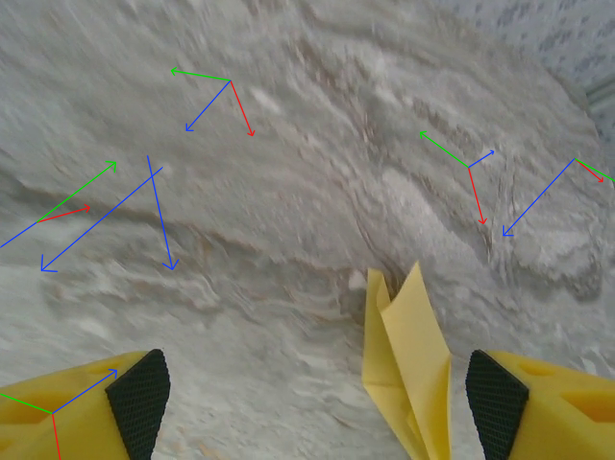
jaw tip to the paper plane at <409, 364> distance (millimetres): 243
